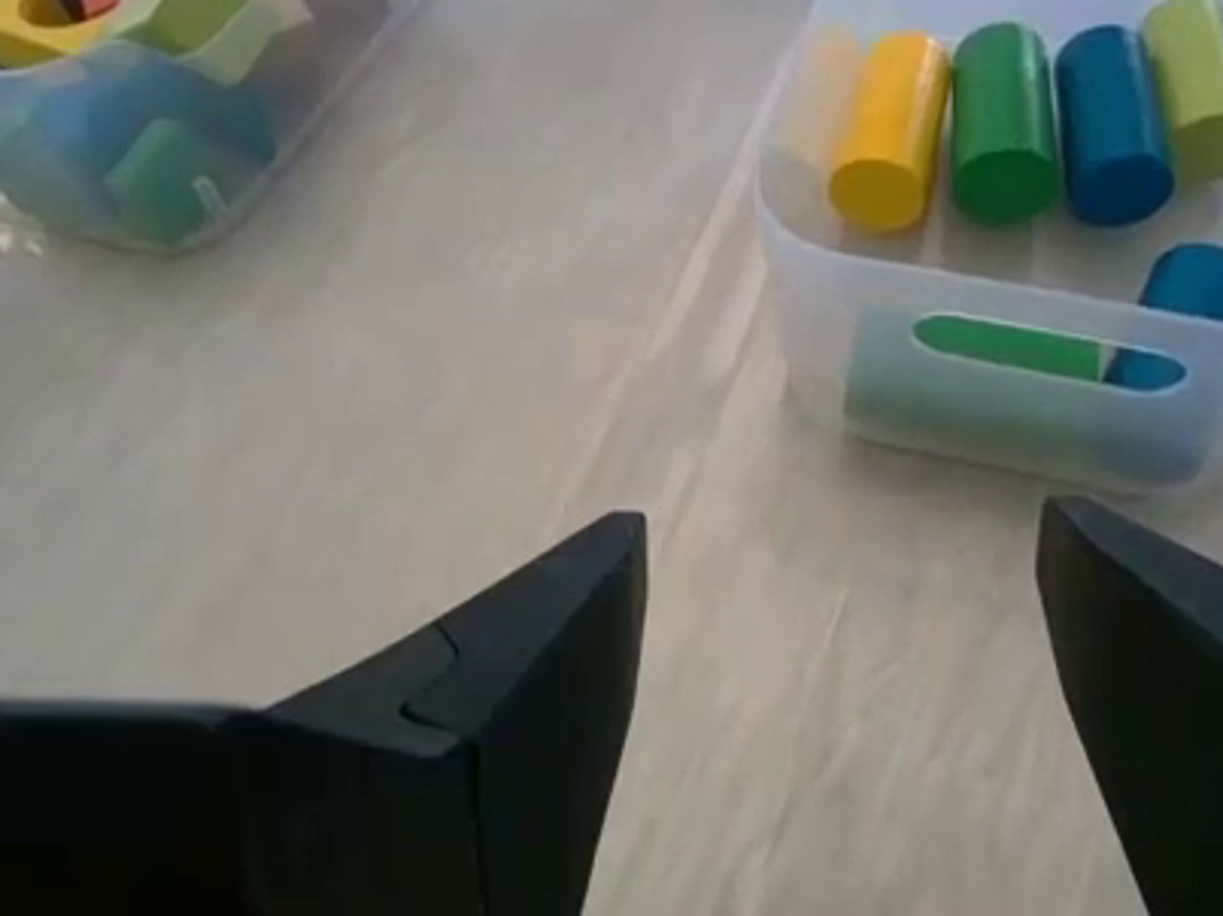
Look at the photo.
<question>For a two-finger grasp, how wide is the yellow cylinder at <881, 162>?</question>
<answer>roughly 0.027 m</answer>
